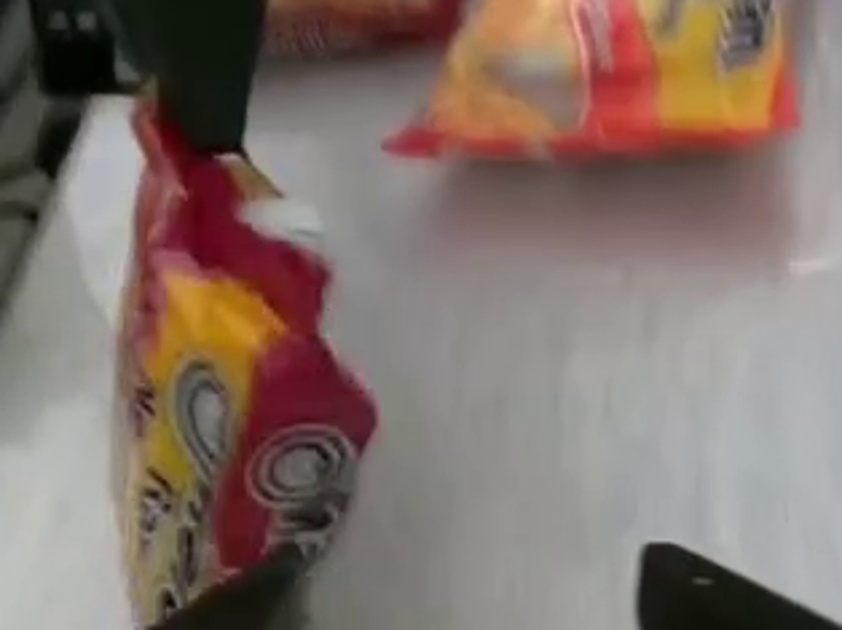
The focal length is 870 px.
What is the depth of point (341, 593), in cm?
22.8
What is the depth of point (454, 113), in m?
0.274
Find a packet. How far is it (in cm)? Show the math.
Pixel: (615, 60)
Endpoints: (451, 49), (787, 49)
Size in pixels = 787 - 451 = 336 px
True size: about 10.2 cm
Depth = focal length * true size / size in pixels = 870 * 10.2 / 336 = 26.4 cm
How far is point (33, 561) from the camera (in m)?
0.276
